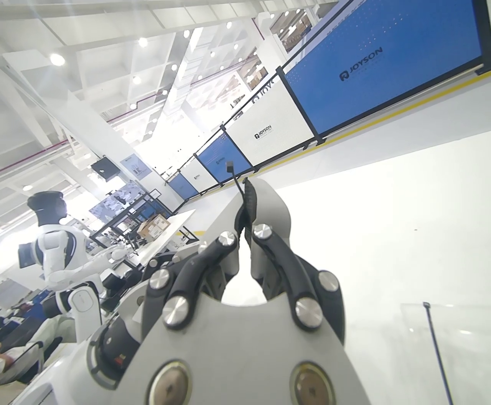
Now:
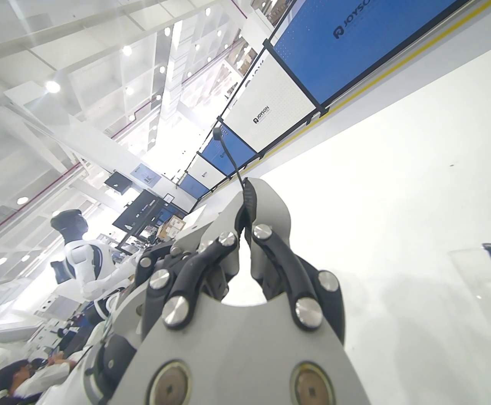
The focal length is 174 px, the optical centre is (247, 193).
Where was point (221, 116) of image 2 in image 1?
[224, 125]
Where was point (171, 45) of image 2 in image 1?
[187, 47]
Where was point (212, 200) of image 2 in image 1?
[201, 204]
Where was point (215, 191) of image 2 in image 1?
[204, 196]
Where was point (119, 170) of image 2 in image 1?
[108, 156]
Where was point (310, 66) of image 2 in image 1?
[314, 99]
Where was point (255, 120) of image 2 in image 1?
[256, 136]
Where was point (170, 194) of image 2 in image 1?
[157, 190]
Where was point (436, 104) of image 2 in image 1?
[410, 175]
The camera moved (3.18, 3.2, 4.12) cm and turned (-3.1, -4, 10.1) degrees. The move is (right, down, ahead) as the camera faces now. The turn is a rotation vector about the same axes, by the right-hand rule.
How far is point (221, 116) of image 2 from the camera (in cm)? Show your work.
In image 1: (224, 125)
Lens distortion: small
With the camera's turn undone = (224, 125) rotated by (3.1, 4, -10.1) degrees = (223, 119)
Disparity in y = 119 − 116 = 3 px, too small to triangulate
Estimated depth ≈ 288.1 cm
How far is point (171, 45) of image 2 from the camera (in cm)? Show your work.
In image 1: (187, 47)
Lens distortion: small
With the camera's turn undone = (187, 47) rotated by (3.1, 4, -10.1) degrees = (172, 47)
Disparity in y = 47 − 45 = 2 px, too small to triangulate
Estimated depth ≈ 593.3 cm
